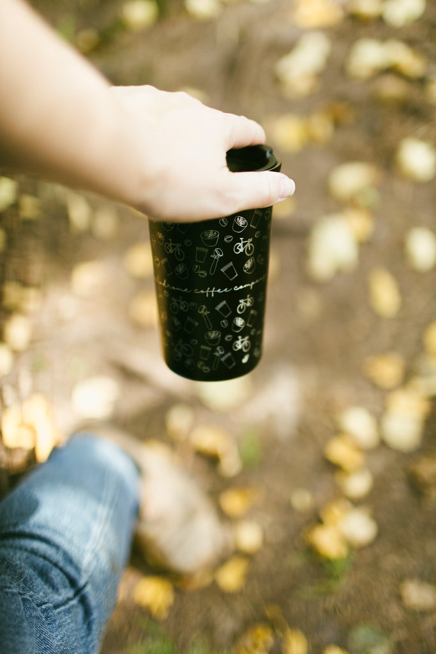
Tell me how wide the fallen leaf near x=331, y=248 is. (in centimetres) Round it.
Probably around 7 centimeters.
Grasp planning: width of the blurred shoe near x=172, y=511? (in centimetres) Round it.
Roughly 9 centimeters.
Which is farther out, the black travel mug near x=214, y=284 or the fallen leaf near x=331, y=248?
The fallen leaf, I'd say.
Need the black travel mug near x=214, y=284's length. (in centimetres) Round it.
My estimate is 15 centimeters.
